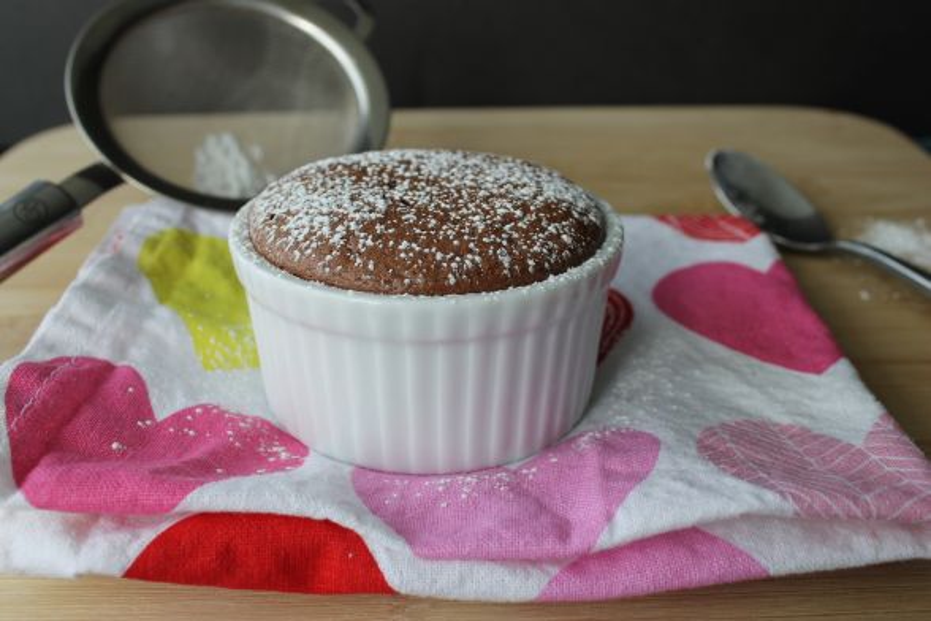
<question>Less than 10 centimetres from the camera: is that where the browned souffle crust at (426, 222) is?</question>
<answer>no</answer>
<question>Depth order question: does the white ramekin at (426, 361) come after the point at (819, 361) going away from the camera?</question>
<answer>no</answer>
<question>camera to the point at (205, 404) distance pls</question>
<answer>about 33.3 centimetres</answer>
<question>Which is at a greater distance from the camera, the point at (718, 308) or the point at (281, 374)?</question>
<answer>the point at (718, 308)</answer>
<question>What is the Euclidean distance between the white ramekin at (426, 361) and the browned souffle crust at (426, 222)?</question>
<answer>about 3.4 centimetres</answer>
